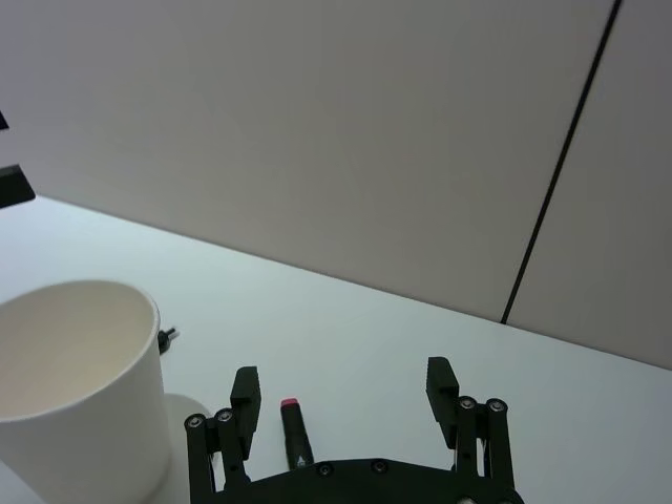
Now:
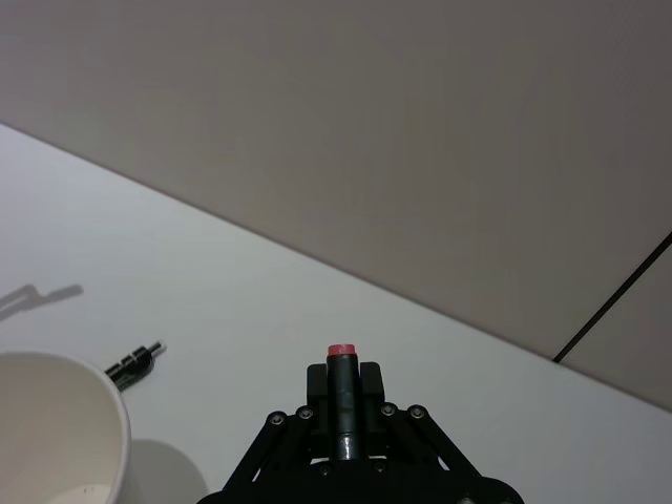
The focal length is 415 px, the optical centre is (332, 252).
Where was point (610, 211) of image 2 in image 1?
[494, 189]
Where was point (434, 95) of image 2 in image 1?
[358, 127]
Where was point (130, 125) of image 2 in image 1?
[142, 188]
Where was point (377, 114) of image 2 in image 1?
[323, 148]
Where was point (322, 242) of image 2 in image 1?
[299, 258]
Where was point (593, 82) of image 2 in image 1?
[455, 101]
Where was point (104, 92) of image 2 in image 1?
[122, 165]
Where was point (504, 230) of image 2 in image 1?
[429, 219]
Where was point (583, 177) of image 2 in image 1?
[469, 168]
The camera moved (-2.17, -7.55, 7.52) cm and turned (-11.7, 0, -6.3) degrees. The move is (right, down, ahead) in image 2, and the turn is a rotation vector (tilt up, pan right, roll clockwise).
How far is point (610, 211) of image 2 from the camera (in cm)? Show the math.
Same point in image 1: (494, 189)
Lens distortion: small
Corrected for the turn = (494, 189) rotated by (11.7, 0, 6.3) degrees = (513, 118)
Parallax in x = 513 - 610 = -97 px
Pixels from centre = 513 - 332 = 181 px
Depth = (focal length × move right - pixels from centre × move ahead) / parallax = (415 × (-2.17) - 181 × 7.52) / (-97) = (-900.55 - 1361.12) / (-97) = -2261.67 / (-97) = 23.3 cm
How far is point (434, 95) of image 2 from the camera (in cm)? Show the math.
Same point in image 1: (358, 127)
Lens distortion: small
Corrected for the turn = (358, 127) rotated by (11.7, 0, 6.3) degrees = (380, 31)
Parallax in y = 31 - 95 = -64 px
Pixels from centre = 31 - 252 = -221 px
Depth = (focal length × move down - pixels from centre × move ahead) / parallax = (415 × (-7.55) - (-221) × 7.52) / (-64) = (-3133.25 - (-1661.92)) / (-64) = -1471.33 / (-64) = 23.0 cm
